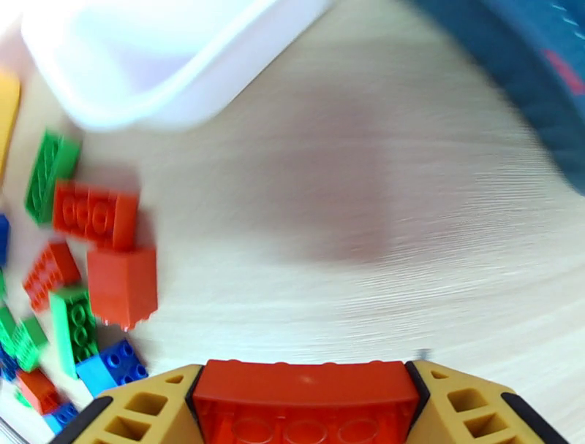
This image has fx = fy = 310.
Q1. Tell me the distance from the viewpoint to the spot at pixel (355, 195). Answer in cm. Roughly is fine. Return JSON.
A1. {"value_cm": 15}

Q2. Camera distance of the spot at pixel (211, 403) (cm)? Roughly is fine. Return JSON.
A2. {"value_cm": 7}

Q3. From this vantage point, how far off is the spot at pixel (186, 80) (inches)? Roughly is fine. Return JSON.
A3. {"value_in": 4}

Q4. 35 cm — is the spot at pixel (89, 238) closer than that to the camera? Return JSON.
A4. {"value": true}

